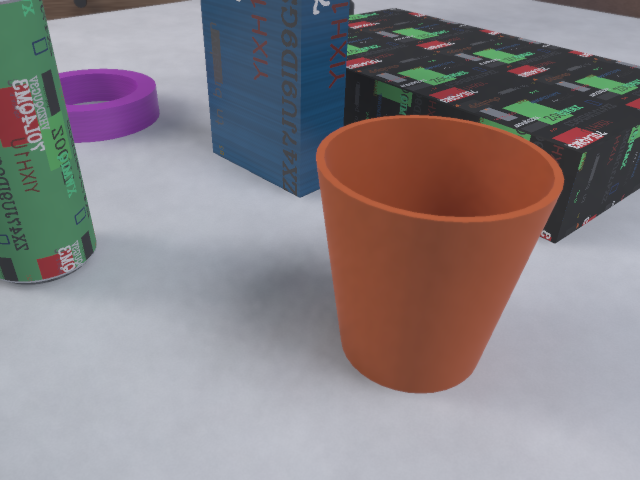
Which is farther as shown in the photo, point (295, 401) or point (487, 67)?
point (487, 67)

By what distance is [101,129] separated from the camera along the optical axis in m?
0.421

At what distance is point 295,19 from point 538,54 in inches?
9.25

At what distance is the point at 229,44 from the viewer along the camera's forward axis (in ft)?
1.153

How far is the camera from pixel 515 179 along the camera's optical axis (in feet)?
0.739

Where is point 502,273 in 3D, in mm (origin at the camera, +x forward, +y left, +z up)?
(190, -61, -11)

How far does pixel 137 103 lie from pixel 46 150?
19.4 cm

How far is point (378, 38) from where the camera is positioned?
47.5 cm

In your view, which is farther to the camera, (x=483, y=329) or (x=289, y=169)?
(x=289, y=169)

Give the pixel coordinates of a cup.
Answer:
(426,265)

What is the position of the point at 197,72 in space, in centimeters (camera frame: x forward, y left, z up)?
(57.1, 12.3, 16.8)

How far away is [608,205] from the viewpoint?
1.162ft

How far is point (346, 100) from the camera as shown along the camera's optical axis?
1.357 feet

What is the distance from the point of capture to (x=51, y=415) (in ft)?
0.704

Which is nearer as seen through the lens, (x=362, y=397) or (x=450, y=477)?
(x=450, y=477)

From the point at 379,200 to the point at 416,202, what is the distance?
0.017m

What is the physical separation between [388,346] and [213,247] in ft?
0.439

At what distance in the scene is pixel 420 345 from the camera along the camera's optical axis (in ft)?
0.683
